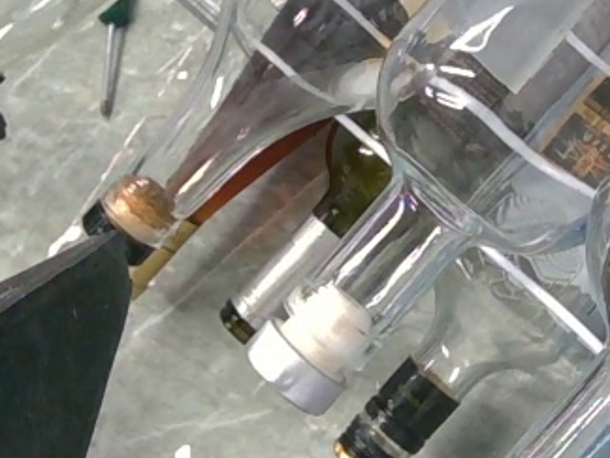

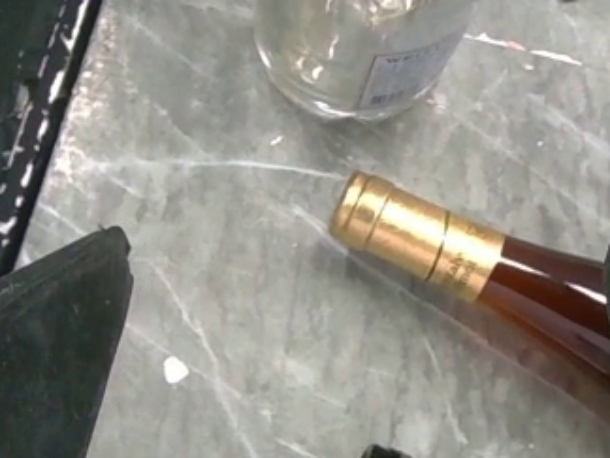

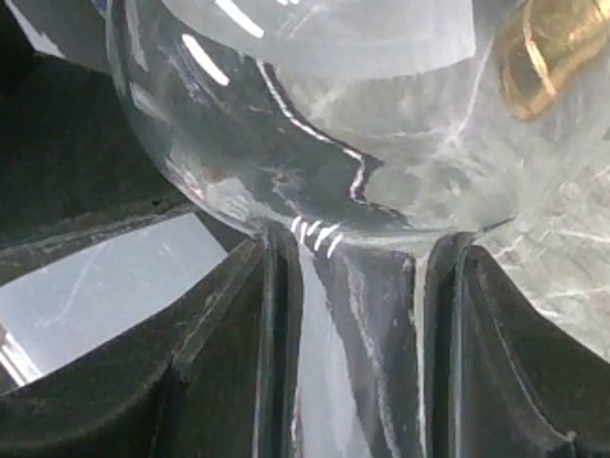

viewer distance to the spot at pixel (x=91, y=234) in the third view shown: 7.4 inches
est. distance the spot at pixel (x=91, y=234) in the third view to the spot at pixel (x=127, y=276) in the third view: 14.1 inches
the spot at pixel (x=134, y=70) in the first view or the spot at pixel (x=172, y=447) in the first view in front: the spot at pixel (x=172, y=447) in the first view
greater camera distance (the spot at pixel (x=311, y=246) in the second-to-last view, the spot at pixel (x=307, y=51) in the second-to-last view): the spot at pixel (x=311, y=246) in the second-to-last view
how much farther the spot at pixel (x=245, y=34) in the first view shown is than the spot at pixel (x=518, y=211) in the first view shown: 2.3 inches
